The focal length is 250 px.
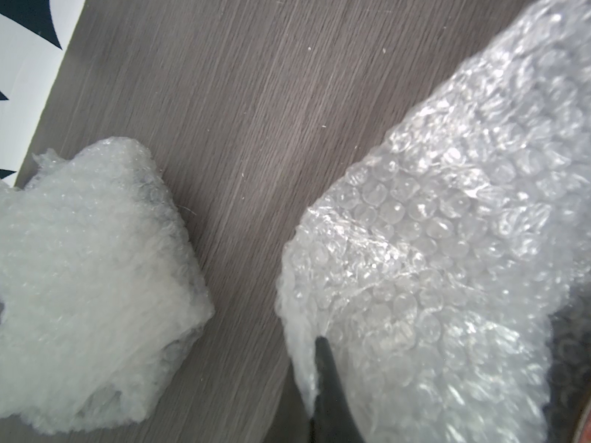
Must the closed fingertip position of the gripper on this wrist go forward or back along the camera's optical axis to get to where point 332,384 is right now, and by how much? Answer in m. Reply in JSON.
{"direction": "back", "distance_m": 0.025}

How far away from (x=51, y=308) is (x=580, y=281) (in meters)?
0.250

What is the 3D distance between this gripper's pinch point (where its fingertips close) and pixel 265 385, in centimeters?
7.0

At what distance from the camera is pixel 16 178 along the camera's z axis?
0.242 metres

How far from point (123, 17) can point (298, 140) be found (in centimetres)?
19.8

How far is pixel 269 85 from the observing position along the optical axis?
16.3cm

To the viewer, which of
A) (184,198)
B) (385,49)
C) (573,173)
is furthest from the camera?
(184,198)

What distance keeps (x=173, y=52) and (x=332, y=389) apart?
0.230 m

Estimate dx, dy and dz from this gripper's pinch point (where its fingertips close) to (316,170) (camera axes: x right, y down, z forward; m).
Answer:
(0.010, -0.078, 0.052)

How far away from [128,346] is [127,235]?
5.4cm

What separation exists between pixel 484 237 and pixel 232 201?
0.445ft

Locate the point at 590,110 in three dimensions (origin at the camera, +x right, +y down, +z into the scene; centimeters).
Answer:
(10.6, -3.7, 8.5)

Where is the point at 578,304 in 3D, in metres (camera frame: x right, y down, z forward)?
(0.111, 0.031, 0.094)

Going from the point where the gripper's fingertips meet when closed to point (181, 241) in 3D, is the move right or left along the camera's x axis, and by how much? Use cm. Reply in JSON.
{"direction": "left", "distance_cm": 6.9}

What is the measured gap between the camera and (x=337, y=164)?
0.476ft

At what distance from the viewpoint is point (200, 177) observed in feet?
0.569

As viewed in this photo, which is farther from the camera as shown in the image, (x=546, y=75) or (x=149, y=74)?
(x=149, y=74)

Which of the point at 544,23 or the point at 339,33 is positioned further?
the point at 339,33

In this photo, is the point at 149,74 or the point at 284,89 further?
the point at 149,74

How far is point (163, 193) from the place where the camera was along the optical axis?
15.3 centimetres

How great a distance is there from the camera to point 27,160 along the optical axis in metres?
0.240

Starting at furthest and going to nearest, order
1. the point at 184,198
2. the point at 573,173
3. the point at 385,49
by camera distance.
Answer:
1. the point at 184,198
2. the point at 385,49
3. the point at 573,173

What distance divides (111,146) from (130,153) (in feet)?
0.036

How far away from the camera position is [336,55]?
0.150 metres

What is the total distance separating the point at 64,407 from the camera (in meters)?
0.134

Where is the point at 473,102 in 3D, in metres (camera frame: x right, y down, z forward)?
(0.079, -0.050, 0.106)

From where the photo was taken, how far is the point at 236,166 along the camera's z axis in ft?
0.543
